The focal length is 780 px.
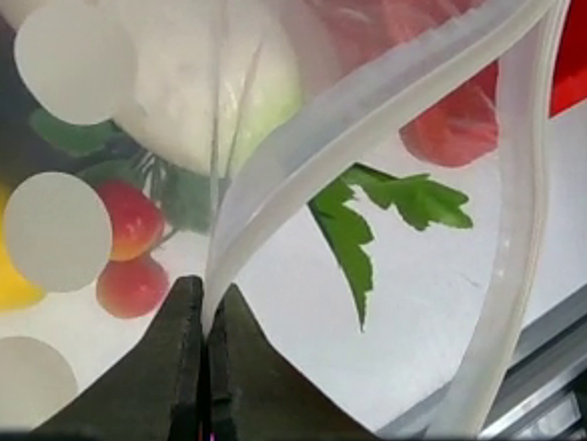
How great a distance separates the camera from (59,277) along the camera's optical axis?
171mm

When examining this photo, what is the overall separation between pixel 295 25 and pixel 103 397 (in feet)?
0.355

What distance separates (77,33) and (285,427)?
0.120m

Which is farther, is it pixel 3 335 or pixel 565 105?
pixel 565 105

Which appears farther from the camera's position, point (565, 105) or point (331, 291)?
point (331, 291)

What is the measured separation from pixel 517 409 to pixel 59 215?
1.220ft

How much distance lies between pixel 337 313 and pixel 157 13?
0.820ft

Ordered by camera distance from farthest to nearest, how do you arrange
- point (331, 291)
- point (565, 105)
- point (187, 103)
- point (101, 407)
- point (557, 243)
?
1. point (557, 243)
2. point (331, 291)
3. point (565, 105)
4. point (187, 103)
5. point (101, 407)

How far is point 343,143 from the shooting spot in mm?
138

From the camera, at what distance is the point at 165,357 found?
101mm

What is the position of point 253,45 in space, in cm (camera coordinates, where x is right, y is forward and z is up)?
(-0.9, 17.0, 3.8)

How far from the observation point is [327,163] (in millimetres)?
136

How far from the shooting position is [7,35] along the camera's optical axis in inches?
6.84

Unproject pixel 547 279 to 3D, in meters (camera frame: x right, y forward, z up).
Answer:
(0.144, 0.461, -0.033)

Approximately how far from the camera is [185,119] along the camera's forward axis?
0.169 meters

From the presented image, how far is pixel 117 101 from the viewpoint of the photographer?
170 mm

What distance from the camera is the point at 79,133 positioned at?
171 mm
